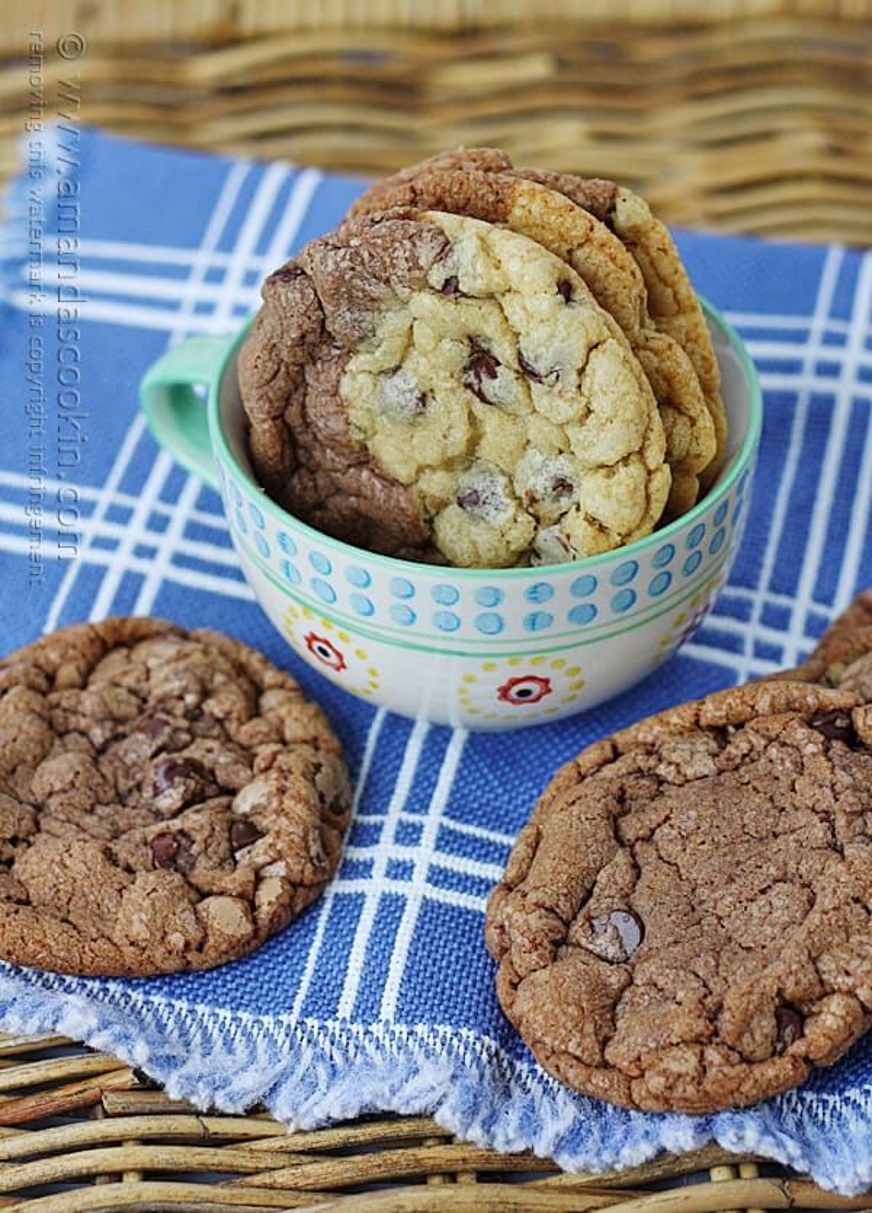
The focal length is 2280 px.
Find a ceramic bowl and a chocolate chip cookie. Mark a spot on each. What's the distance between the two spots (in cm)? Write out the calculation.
Ceramic bowl: at (464, 609), depth ≈ 47.2 cm
Chocolate chip cookie: at (451, 398), depth ≈ 47.2 cm
Difference across the image ≈ 4.4 cm
Depth difference = 47.2 - 47.2 = 0.0 cm
Distance = sqrt(difference across the image^2 + depth difference^2) = sqrt(4.4^2 + 0.0^2) = 4.4 cm
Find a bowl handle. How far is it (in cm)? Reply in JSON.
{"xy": [185, 401], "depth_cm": 56.3}
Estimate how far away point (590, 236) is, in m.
0.459
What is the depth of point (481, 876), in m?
0.492
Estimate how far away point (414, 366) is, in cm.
47.2
